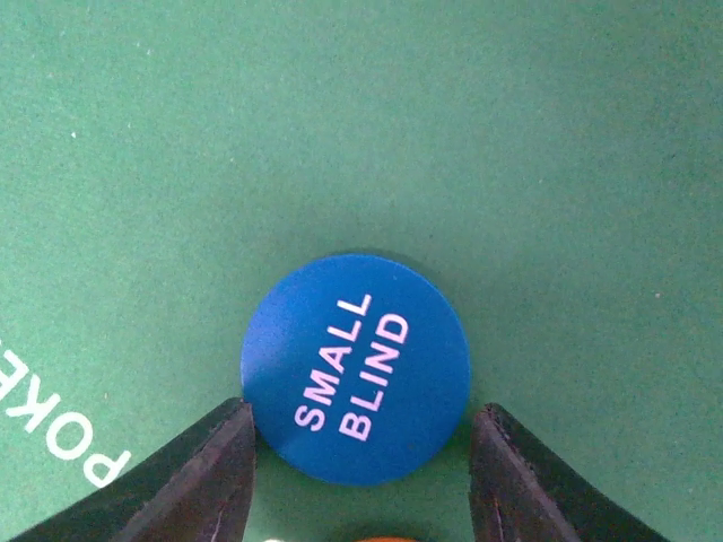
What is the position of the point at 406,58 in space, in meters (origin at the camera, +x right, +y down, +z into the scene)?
(0.009, -0.045, 0.094)

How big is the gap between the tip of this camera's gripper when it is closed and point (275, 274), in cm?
3.8

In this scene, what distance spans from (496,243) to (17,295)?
10.5 cm

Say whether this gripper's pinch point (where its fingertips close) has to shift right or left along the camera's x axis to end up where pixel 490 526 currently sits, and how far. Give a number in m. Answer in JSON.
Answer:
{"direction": "right", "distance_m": 0.022}

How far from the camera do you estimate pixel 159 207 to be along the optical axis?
95 millimetres

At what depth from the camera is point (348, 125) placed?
0.10m

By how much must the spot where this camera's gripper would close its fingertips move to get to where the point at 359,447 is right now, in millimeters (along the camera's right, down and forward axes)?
(-2, 2, -6)

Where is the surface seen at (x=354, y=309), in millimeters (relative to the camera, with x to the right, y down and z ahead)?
(-2, 8, 89)

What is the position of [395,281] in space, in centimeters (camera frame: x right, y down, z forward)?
(0.7, 0.2, 8.9)

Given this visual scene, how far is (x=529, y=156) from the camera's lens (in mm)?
94

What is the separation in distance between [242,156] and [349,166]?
2.3 centimetres

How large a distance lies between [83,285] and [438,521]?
9.3 cm

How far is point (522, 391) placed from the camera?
0.313 ft

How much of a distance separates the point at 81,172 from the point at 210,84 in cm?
3.4

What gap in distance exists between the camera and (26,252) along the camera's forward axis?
0.315ft

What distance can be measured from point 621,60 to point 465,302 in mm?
62

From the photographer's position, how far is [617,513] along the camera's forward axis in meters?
0.05

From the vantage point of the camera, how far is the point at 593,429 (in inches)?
3.76

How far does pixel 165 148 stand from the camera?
0.10 meters

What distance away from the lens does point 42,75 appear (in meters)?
0.10

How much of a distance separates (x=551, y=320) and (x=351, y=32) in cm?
7.5

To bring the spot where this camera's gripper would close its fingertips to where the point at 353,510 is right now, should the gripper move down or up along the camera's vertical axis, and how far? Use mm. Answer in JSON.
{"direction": "down", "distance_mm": 19}
